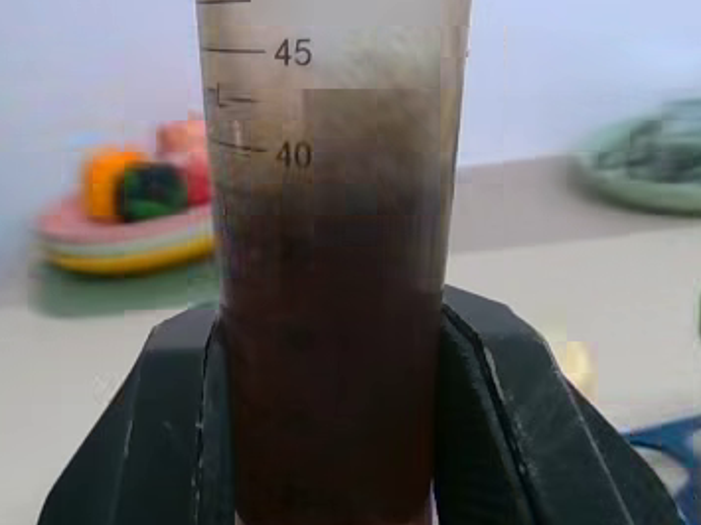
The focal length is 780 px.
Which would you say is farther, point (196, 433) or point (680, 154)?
point (680, 154)

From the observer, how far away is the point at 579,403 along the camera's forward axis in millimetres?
72

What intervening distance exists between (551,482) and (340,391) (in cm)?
2.3

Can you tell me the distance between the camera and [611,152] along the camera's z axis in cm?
64.8

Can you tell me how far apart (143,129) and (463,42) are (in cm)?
67.3

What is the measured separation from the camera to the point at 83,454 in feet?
0.21

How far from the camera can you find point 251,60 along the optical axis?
7.1cm

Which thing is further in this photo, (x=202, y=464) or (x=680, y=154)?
(x=680, y=154)

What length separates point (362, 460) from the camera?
8.3 centimetres

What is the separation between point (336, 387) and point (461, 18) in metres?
0.04

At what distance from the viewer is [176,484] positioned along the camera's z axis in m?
0.06

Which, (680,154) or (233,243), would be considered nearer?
(233,243)

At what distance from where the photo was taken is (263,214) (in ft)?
0.25

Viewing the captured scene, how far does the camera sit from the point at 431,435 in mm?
87

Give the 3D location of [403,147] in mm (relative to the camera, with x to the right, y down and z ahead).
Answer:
(5, -11, 72)

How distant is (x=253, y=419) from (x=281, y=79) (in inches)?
1.43

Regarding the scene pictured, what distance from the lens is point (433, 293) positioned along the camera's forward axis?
0.08 metres

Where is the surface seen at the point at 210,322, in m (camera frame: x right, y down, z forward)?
(-0.015, 0.007, 0.085)

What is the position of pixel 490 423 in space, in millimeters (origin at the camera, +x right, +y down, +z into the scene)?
(12, 14, 69)

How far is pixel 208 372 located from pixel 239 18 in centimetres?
3.4
